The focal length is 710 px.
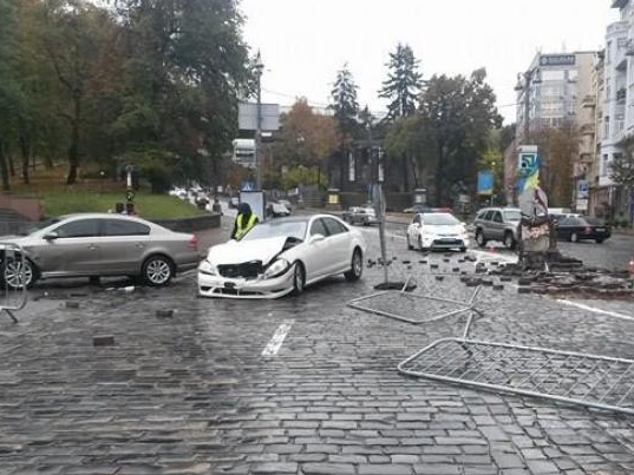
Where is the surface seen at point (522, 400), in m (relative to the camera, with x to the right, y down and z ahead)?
(1.71, 1.35, 5.93)

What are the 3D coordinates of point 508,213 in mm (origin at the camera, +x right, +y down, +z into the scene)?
(7740, -955, 28891)

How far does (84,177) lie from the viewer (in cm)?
6603

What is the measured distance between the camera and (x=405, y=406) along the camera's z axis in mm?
5773

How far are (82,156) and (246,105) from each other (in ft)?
106

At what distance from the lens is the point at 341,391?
622 centimetres

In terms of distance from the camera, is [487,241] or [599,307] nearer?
[599,307]

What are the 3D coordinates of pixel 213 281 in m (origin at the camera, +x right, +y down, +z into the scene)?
(-1.84, 0.78, 12.69)

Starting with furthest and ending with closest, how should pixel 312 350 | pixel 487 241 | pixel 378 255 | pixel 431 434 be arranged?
1. pixel 487 241
2. pixel 378 255
3. pixel 312 350
4. pixel 431 434

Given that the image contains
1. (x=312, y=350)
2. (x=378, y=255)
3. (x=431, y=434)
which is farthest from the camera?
(x=378, y=255)

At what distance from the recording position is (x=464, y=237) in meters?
24.9

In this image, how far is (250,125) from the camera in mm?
27608

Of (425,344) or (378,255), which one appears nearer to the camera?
(425,344)

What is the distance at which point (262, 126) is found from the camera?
27512mm

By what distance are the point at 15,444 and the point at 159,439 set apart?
0.98 m

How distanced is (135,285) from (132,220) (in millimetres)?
1426

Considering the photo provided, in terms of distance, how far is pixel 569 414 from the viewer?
18.3 feet

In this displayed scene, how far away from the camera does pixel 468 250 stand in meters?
26.5

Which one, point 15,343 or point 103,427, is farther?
point 15,343

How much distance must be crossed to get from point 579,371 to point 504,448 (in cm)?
248

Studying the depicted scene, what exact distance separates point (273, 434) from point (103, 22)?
51.2 m

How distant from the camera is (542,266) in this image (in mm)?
17087

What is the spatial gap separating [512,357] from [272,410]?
3032 millimetres
